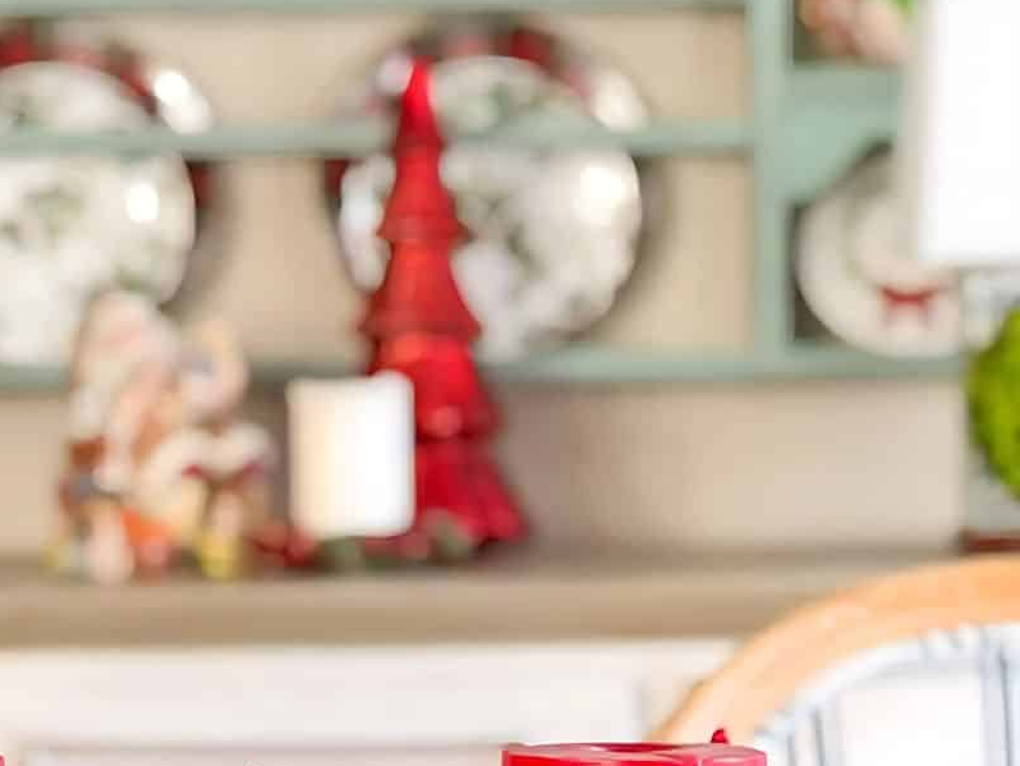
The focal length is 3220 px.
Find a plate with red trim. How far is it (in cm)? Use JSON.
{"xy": [874, 271], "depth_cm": 280.0}
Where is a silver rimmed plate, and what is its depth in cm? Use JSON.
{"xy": [508, 186], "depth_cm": 280.0}
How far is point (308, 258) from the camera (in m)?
2.83
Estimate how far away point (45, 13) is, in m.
2.81
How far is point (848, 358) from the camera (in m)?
2.79
